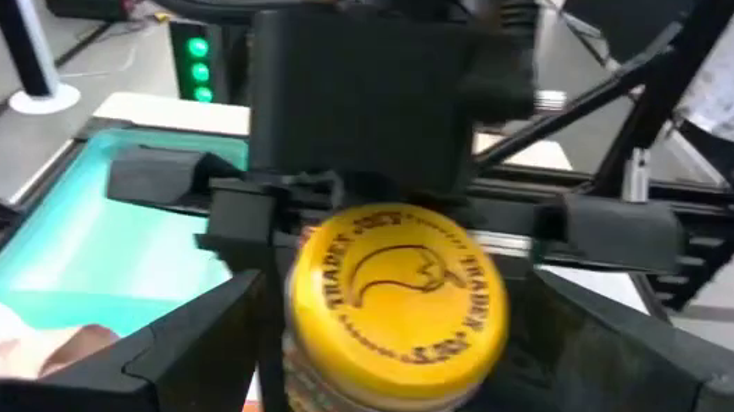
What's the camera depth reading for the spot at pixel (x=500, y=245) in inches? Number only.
5.8

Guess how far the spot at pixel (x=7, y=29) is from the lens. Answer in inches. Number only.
80.8

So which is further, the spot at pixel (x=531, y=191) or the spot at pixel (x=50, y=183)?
spot at pixel (x=531, y=191)

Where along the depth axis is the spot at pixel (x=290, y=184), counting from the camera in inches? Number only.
6.1

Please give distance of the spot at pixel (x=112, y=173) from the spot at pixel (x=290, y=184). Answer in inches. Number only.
2.3

